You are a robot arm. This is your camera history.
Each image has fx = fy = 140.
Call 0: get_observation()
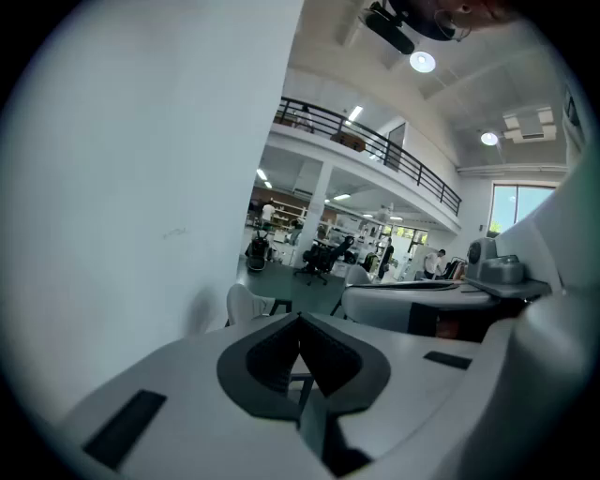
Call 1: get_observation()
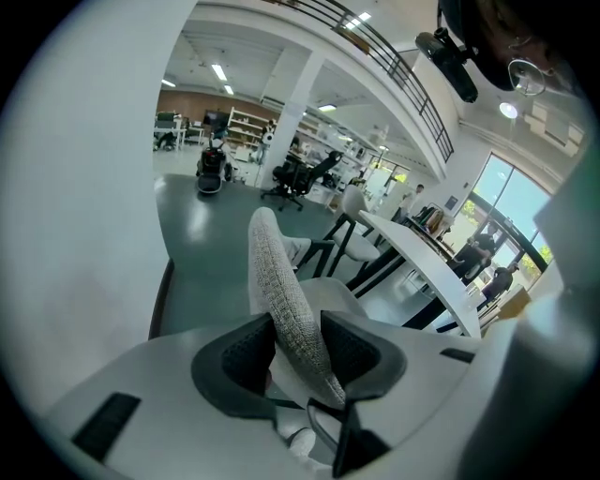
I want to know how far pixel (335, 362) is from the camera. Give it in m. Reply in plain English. Depth: 0.08 m.
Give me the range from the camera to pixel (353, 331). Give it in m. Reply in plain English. Looks like 0.07 m.
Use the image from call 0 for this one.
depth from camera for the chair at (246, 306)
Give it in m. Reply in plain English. Maybe 0.64 m.
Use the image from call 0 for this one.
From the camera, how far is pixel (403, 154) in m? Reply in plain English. Around 3.08 m.
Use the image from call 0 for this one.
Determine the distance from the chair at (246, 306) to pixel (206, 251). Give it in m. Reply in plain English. It comes to 0.33 m.
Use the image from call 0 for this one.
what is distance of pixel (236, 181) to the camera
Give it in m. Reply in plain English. Its depth is about 0.69 m.
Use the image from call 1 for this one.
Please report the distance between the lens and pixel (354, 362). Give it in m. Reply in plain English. 0.06 m or so.
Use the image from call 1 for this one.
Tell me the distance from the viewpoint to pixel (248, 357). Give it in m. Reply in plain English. Its depth is about 0.07 m.
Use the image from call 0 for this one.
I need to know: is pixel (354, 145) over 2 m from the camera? yes
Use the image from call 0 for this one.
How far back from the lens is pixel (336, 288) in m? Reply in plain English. It's 2.74 m away.
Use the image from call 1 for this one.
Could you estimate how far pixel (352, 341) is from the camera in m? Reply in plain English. Roughly 0.07 m from the viewpoint.
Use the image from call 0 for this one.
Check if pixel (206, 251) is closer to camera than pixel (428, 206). yes
